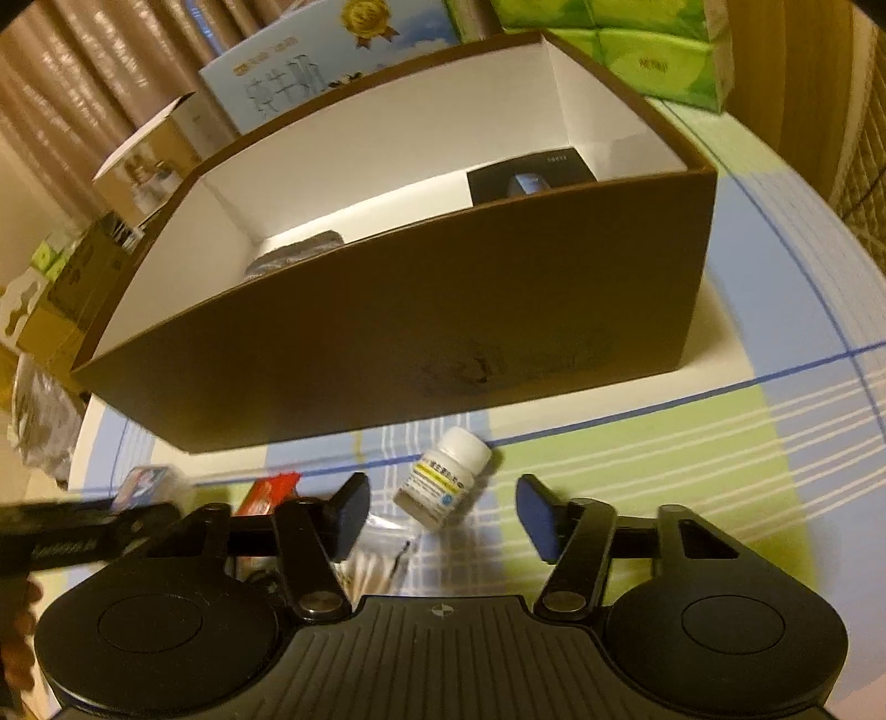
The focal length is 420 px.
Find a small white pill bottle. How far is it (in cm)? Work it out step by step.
Pixel: (441, 478)
Opposite edges: (412, 517), (474, 435)
Size in the image = √((474 - 412)² + (517 - 435)²) = 103 px
Physical size ≈ 4.7 cm
Distance from the camera = focal length × physical size / size in the image = 420 × 4.7 / 103 = 19.2 cm
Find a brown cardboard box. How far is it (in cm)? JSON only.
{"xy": [453, 306], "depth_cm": 14.9}
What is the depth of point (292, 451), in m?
0.247
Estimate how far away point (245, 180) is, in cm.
33.3
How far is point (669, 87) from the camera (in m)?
0.302
